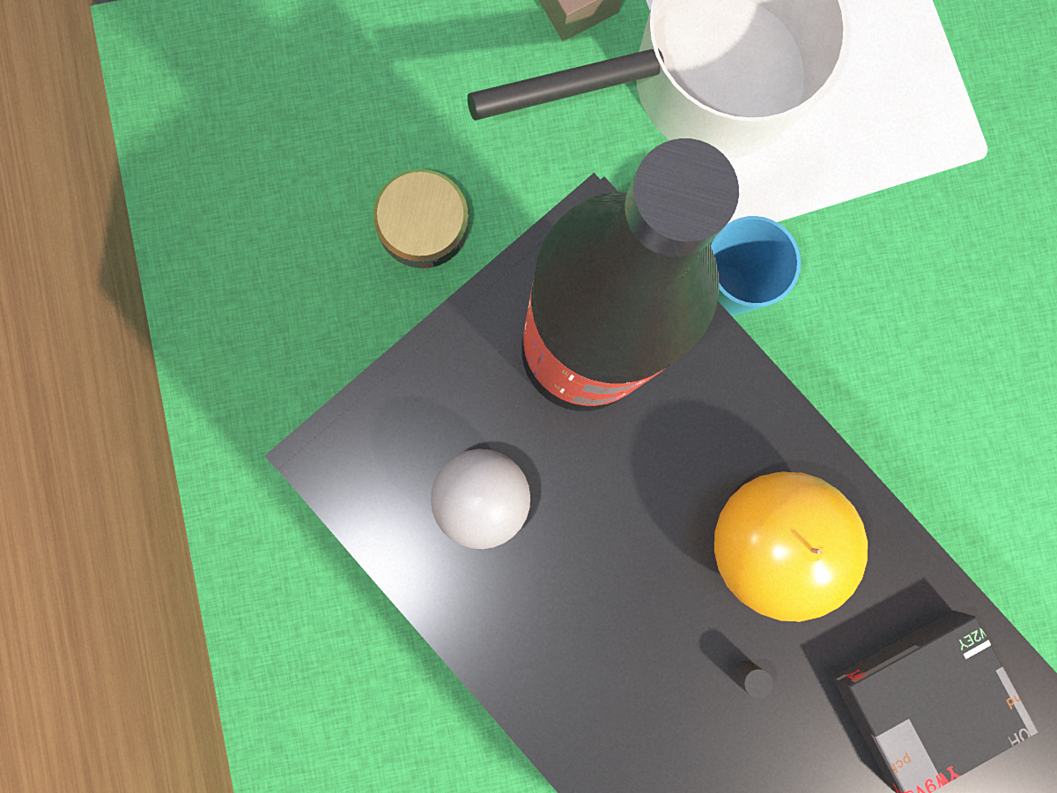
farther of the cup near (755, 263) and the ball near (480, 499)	The cup
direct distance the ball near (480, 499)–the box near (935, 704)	11.2 inches
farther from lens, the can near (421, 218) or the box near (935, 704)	The can
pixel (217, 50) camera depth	33.3 inches
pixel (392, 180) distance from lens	31.7 inches
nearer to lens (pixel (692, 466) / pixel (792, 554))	Pixel (792, 554)
